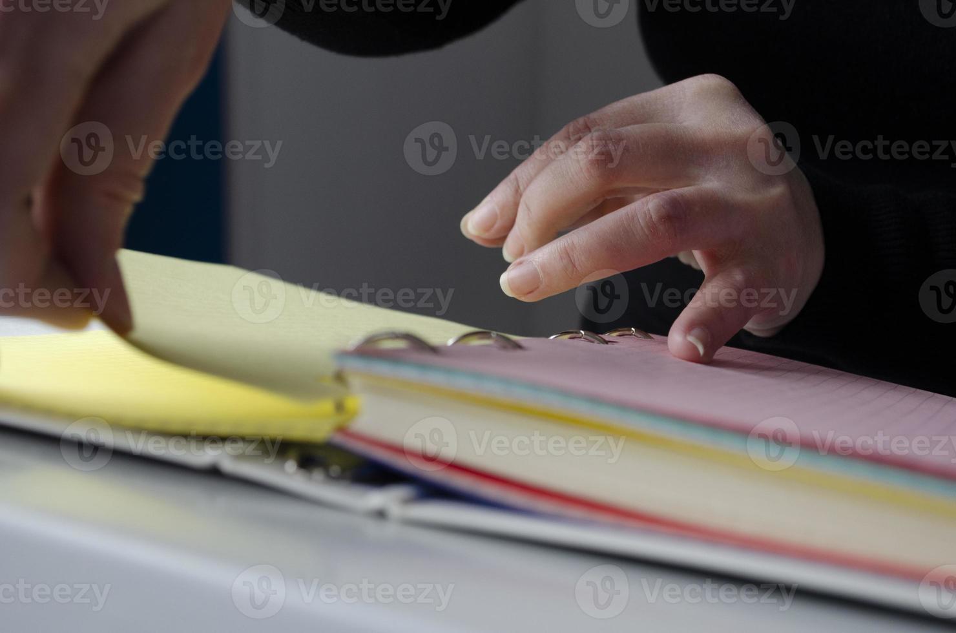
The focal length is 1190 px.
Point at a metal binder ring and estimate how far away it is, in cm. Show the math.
Location: (392, 338)
Endpoints: (353, 343), (437, 350)
Apparent span = sqrt((437 - 353)^2 + (350 - 343)^2) = 84 px
Real span: about 2.6 cm
Depth = focal length * real span / apparent span = 1190 * 2.6 / 84 = 36.8 cm
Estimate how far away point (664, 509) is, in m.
0.34
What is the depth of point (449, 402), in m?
0.35
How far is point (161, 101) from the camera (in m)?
0.45
